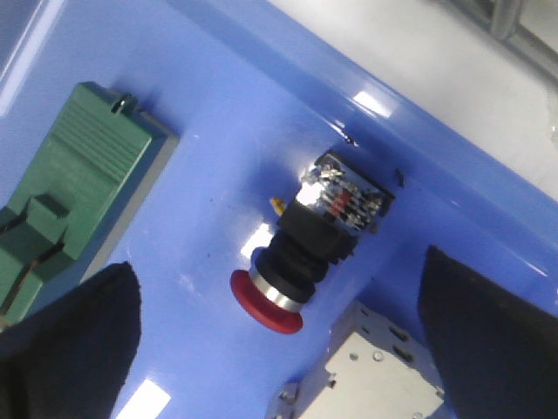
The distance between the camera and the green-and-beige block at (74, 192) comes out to 20 cm.
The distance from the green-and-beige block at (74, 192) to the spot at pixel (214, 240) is 7 cm.
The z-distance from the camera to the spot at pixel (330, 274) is 21 cm.
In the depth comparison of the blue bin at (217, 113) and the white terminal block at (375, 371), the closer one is the white terminal block.
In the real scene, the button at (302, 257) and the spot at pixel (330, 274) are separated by 3 cm, point to point.
